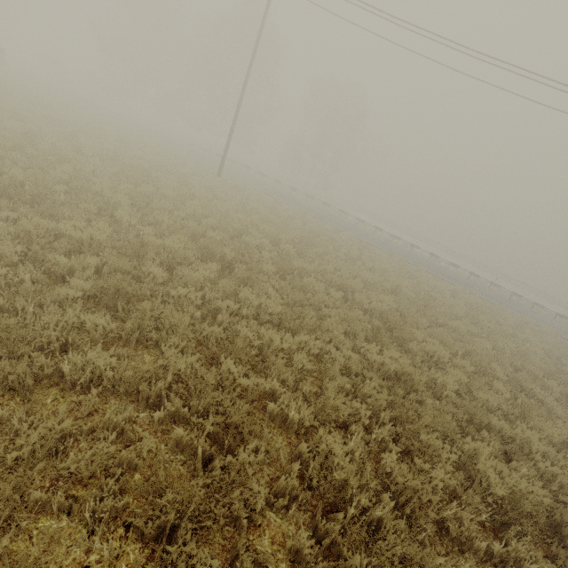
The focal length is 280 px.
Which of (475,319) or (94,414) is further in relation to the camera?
(475,319)

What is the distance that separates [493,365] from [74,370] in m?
10.3

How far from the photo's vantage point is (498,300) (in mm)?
22297

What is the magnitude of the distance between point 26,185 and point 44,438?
23.4 feet

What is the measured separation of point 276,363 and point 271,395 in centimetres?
54

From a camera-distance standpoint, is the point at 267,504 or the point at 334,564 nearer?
the point at 334,564

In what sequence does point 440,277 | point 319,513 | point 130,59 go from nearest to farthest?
point 319,513, point 440,277, point 130,59

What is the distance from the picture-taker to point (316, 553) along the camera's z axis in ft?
9.54

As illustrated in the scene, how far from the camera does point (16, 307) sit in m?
4.05

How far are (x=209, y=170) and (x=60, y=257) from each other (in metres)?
17.6

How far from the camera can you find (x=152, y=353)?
4.54m

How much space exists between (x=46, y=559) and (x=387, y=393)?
4.65 meters

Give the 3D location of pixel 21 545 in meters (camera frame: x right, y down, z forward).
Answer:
(-2.12, 2.11, 2.29)

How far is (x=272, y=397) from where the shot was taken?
464 cm

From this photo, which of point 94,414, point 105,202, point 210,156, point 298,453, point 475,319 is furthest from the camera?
point 210,156

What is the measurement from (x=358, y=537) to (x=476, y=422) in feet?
12.7

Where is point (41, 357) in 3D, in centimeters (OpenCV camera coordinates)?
(-293, 88, 343)

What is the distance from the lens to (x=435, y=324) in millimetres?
10445

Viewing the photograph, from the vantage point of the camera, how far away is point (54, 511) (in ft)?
7.84

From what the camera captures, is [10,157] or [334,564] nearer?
[334,564]
